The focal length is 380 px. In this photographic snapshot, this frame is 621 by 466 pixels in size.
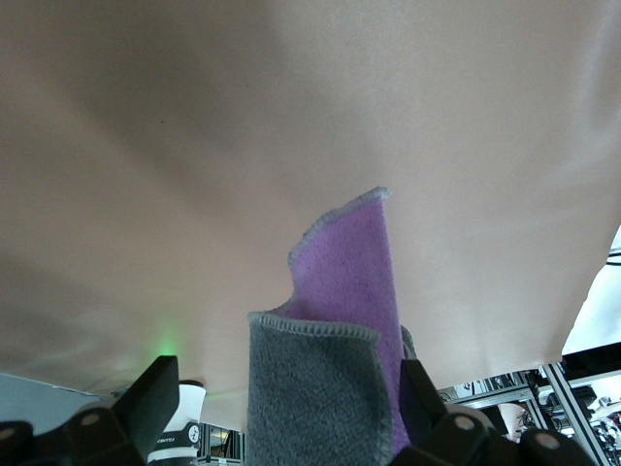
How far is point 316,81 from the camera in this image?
336mm

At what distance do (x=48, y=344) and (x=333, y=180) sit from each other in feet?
1.930

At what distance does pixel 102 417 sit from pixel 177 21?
0.279 m

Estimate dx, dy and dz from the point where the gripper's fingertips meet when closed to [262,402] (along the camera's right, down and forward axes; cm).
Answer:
(-1.4, 1.7, 1.6)

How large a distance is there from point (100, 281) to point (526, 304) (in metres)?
0.829

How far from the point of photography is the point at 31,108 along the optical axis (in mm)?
317

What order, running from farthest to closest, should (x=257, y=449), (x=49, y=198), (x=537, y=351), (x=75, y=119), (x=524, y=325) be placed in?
(x=537, y=351) → (x=524, y=325) → (x=49, y=198) → (x=75, y=119) → (x=257, y=449)

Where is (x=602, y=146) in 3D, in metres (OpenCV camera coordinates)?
(0.352, -0.111, 0.454)

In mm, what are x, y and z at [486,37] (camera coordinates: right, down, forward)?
(151, -175, 326)

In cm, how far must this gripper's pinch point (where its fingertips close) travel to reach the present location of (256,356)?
3.1

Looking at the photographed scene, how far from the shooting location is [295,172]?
0.418 meters

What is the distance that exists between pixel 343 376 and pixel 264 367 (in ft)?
0.136

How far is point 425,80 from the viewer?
13.81 inches

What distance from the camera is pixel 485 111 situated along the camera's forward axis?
0.388 metres

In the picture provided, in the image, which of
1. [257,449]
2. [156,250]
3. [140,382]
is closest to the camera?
[140,382]

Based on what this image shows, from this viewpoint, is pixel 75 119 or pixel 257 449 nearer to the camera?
pixel 257 449

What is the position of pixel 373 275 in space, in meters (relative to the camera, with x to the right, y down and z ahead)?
(0.029, 0.018, 0.181)

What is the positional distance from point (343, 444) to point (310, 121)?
11.45 inches

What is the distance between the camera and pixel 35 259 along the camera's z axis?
47.1cm

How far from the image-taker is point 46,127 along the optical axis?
0.333 m

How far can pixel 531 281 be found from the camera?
731 mm

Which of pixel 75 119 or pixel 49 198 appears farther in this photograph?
pixel 49 198

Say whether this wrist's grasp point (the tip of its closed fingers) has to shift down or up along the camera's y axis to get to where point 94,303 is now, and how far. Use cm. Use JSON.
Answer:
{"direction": "down", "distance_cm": 3.9}

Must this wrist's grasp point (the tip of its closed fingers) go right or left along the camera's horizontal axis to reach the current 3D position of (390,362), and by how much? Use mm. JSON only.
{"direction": "right", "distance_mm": 45}

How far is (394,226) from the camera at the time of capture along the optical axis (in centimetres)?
52.3

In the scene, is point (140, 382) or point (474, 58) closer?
point (140, 382)

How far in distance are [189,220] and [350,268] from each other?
1.058 feet
